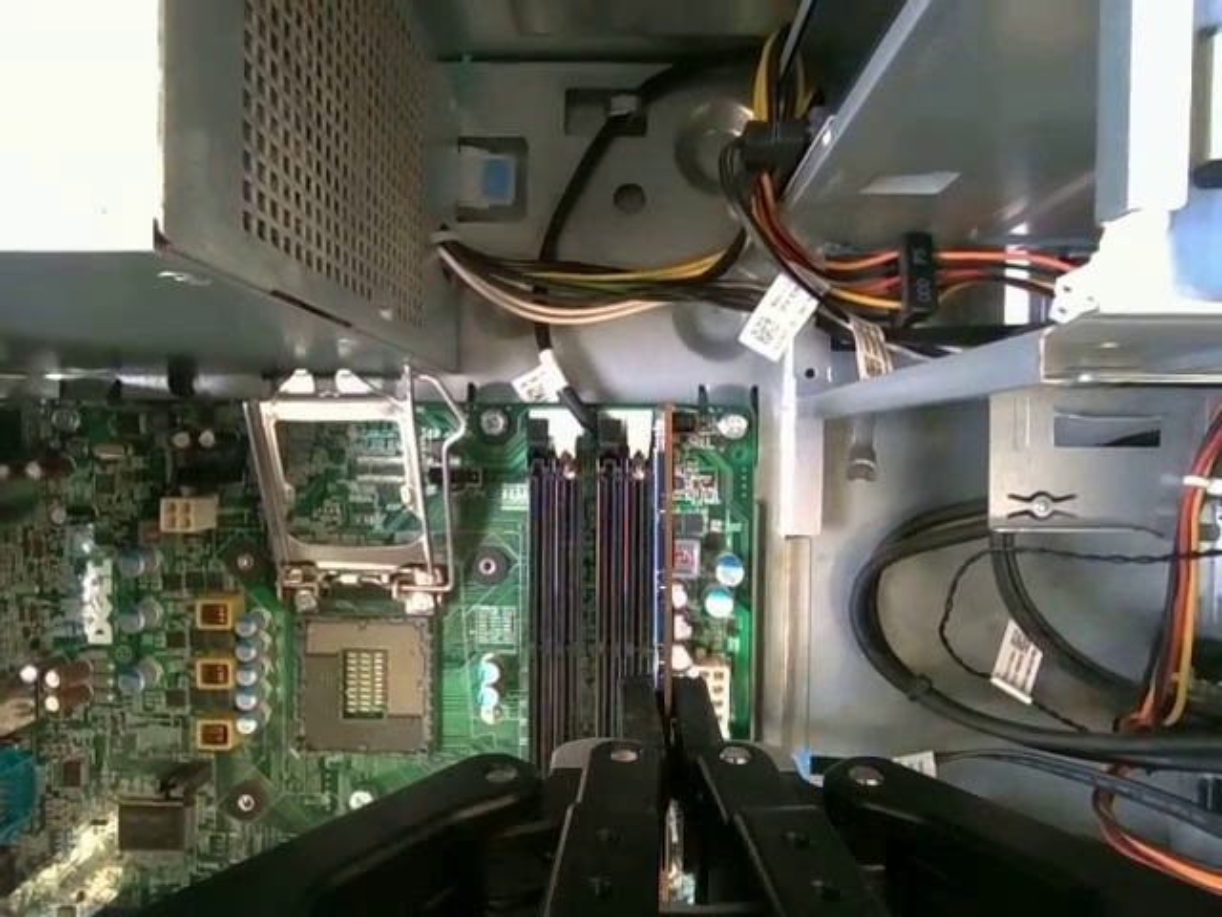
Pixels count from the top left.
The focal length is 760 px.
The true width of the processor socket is 0.04 meters.
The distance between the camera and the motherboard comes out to 0.23 meters.
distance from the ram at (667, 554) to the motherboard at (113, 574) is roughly 0.17 meters
